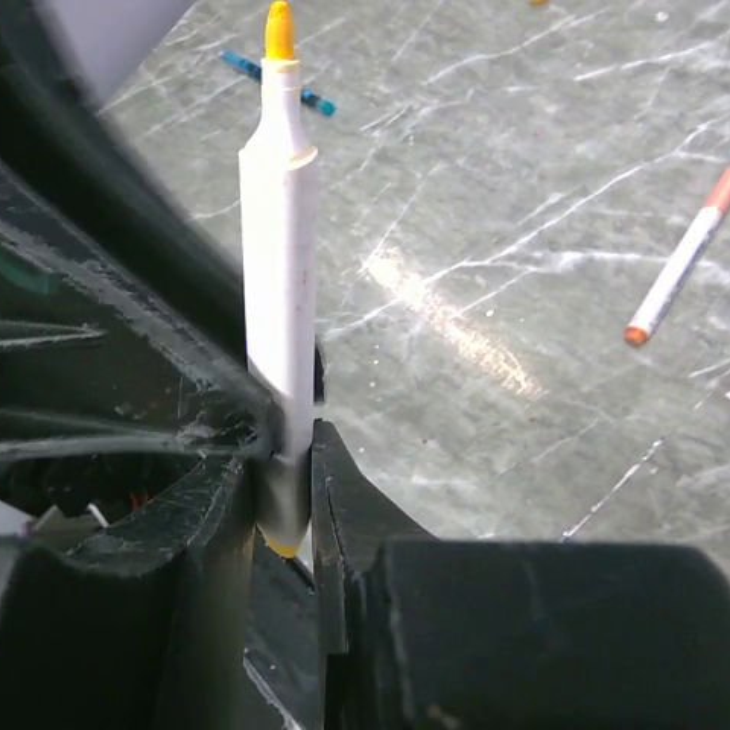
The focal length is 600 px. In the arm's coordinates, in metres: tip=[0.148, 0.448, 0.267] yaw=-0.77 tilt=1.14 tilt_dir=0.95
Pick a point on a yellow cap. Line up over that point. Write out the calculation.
Yellow cap: at (282, 31)
Going straight down, the gripper lands at: (283, 436)
Error right in the picture: about 0.028 m
Error up in the picture: about 0.046 m
Picture right, in the arm's axes = (cos(yaw), sin(yaw)) = (cos(-0.77), sin(-0.77)) = (0.718, -0.696)
Picture up, in the arm's axes = (-sin(yaw), cos(yaw)) = (0.696, 0.718)
Move = error right * picture right + error up * picture up = 0.028 * (0.718, -0.696) + 0.046 * (0.696, 0.718) = (0.052, 0.014) m
Target = tip + move = (0.148, 0.448) + (0.052, 0.014) = (0.200, 0.462) m
Length of the move = sqrt(0.052^2 + 0.014^2) = 0.054 m
Lined up before the move (within 0.02 m)? 0.054 >= 0.02, so no
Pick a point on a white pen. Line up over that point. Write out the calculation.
White pen: at (279, 158)
Going straight down, the gripper lands at: (283, 436)
Error right in the picture: about 0.025 m
Error up in the picture: about 0.032 m
Picture right, in the arm's axes = (cos(yaw), sin(yaw)) = (cos(-0.77), sin(-0.77)) = (0.718, -0.696)
Picture up, in the arm's axes = (-sin(yaw), cos(yaw)) = (0.696, 0.718)
Move = error right * picture right + error up * picture up = 0.025 * (0.718, -0.696) + 0.032 * (0.696, 0.718) = (0.040, 0.006) m
Target = tip + move = (0.148, 0.448) + (0.040, 0.006) = (0.188, 0.454) m
Length of the move = sqrt(0.040^2 + 0.006^2) = 0.040 m
Lined up before the move (within 0.02 m)? 0.040 >= 0.02, so no
